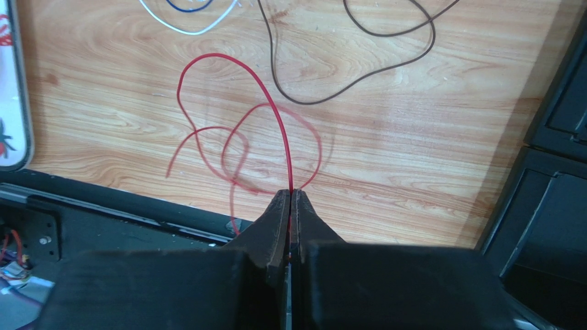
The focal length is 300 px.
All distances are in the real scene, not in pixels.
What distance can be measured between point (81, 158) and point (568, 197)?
1.620 ft

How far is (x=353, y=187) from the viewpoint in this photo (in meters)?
0.288

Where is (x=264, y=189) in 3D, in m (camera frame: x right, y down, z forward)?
(-0.026, 0.027, 0.307)

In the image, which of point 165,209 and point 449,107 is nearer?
point 449,107

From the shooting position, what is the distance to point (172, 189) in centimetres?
32.9

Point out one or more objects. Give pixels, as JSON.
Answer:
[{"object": "red cable", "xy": [213, 55]}]

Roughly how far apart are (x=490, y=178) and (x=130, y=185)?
372 millimetres

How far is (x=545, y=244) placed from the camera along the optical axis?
0.263 meters

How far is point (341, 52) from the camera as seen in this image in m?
0.259

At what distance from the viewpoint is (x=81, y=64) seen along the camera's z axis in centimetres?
31.2

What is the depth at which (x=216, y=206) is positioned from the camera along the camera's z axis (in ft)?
1.062

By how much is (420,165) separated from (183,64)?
9.69 inches

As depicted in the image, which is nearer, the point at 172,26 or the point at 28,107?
the point at 172,26

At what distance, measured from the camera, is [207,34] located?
27.8 centimetres

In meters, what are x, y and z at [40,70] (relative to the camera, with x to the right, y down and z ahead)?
(-0.276, -0.103, 0.324)

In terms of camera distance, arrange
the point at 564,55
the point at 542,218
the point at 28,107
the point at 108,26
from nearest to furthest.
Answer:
the point at 564,55, the point at 542,218, the point at 108,26, the point at 28,107

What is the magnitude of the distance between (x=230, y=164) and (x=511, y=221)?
0.826 feet

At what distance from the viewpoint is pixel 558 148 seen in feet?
0.679
